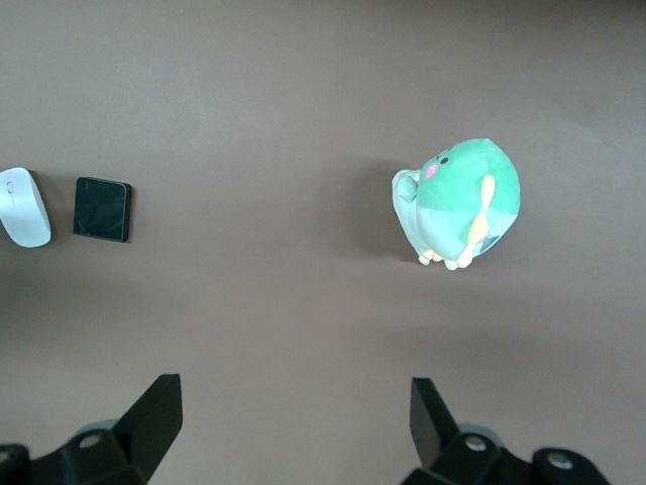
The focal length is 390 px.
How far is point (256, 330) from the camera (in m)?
0.58
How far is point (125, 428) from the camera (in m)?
0.11
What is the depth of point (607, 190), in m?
0.54
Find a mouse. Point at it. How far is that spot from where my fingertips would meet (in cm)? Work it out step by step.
Where the fingertips would meet: at (299, 386), depth ≈ 16.4 cm
Mouse: at (25, 207), depth ≈ 53.8 cm
Forward = object depth - fingertip depth = 53.8 - 16.4 = 37.4 cm
Right of the fingertips ≈ -40.6 cm
Down from the fingertips ≈ -11.0 cm
Total distance = √(forward² + right² + down²) = √(37.4² + (-40.6)² + (-11.0)²) = 56.3 cm
